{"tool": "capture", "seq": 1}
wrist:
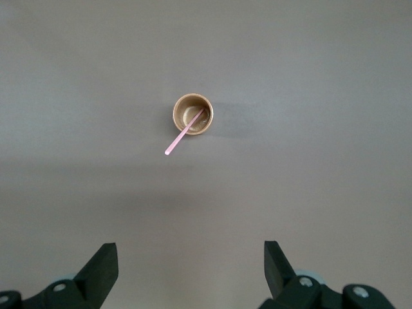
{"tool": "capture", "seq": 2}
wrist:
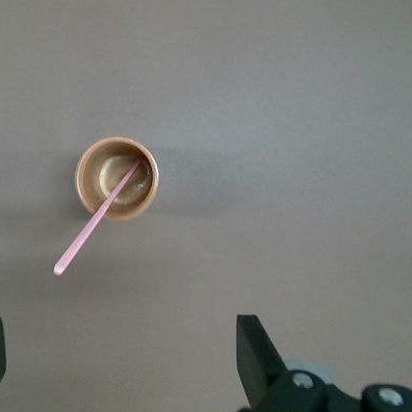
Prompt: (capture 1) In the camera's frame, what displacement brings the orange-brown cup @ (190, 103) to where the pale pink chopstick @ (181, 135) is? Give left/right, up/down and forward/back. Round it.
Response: Left by 1 cm, down by 8 cm, back by 10 cm

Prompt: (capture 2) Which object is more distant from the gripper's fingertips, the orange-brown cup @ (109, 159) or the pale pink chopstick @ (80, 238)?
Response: The orange-brown cup

